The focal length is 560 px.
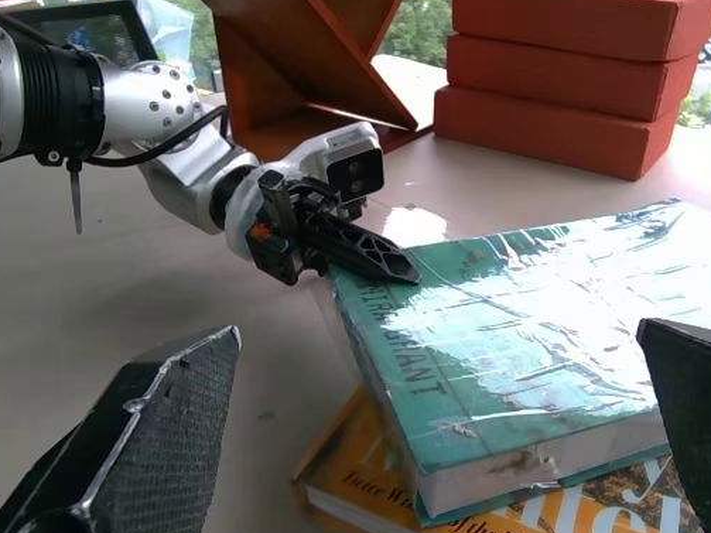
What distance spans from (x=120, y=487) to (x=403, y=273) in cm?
23.3

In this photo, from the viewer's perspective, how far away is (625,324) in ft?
0.801

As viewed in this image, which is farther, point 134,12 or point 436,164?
point 134,12

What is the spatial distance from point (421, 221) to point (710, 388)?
15.55 inches

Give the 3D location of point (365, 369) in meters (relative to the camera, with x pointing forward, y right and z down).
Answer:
(0.257, 0.005, 0.048)

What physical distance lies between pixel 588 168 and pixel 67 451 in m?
0.545

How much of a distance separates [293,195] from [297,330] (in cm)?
9.3

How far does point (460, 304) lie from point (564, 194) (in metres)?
0.286

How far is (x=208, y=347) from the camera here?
0.297ft

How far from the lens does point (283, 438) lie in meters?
0.288

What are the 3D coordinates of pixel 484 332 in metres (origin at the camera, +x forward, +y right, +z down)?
(0.247, 0.058, 0.030)

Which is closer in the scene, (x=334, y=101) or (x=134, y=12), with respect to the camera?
(x=334, y=101)

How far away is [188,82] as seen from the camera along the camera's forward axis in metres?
0.358

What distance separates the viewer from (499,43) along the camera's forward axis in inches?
21.17

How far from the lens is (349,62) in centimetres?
50.9

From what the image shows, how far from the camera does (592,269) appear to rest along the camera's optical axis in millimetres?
285

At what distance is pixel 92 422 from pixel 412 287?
0.730ft

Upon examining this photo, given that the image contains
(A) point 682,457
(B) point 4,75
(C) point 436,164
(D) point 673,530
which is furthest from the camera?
(C) point 436,164

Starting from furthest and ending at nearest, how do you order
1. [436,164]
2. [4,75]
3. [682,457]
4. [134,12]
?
[134,12]
[436,164]
[4,75]
[682,457]

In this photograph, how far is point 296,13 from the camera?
447 mm

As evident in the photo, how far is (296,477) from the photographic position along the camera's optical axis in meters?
0.231

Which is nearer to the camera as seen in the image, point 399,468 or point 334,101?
point 399,468

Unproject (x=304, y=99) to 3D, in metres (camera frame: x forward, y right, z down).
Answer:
(0.685, -0.061, -0.203)
